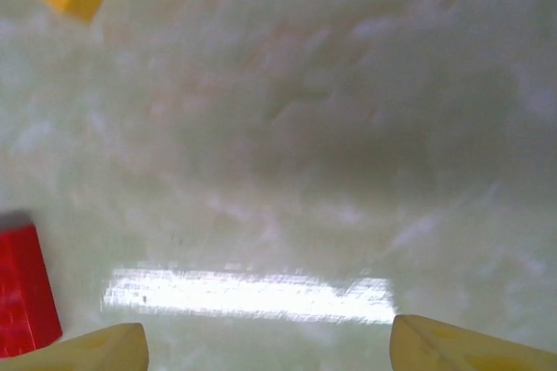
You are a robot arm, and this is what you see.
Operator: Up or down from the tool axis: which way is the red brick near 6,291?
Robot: down
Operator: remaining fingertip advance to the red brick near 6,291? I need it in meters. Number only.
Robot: 0.076
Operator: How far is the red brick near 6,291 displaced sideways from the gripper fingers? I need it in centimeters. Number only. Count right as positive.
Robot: -12.8
